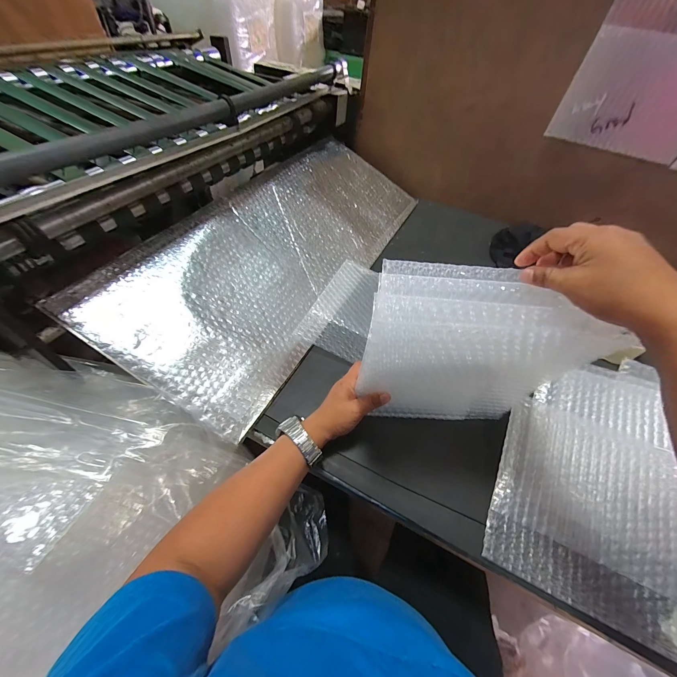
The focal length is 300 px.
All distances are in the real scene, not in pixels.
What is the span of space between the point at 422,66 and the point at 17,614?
1.12 metres

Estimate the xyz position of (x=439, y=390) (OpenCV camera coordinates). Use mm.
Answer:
(135, 69, 394)

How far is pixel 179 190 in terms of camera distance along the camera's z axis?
0.53m

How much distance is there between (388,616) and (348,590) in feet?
0.18

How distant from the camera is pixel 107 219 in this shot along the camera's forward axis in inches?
17.57

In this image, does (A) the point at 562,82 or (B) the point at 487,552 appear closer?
(B) the point at 487,552

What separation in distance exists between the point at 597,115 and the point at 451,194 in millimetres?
320

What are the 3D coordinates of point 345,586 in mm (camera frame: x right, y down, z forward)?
(8, 292, 347)

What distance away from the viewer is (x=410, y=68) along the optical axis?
70.8cm

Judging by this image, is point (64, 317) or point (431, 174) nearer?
point (64, 317)

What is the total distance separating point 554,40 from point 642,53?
0.493 feet

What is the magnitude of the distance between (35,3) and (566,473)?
4.846 feet

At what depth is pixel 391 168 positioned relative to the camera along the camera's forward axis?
2.841ft

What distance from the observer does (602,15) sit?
20.78 inches

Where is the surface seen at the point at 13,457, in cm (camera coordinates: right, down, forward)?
(-35.6, 13.0, 32.3)

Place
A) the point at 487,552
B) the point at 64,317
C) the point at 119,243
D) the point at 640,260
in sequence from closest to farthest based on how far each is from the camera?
the point at 640,260 < the point at 487,552 < the point at 64,317 < the point at 119,243

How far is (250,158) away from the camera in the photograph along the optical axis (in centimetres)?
65.2

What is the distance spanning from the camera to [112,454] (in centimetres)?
33.9

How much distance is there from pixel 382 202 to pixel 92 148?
1.983 feet

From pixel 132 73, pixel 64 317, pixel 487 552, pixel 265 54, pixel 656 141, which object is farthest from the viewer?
pixel 265 54

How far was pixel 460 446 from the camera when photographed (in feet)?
1.42

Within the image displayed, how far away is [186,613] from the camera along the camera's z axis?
0.23m

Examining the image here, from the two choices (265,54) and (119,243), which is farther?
(265,54)
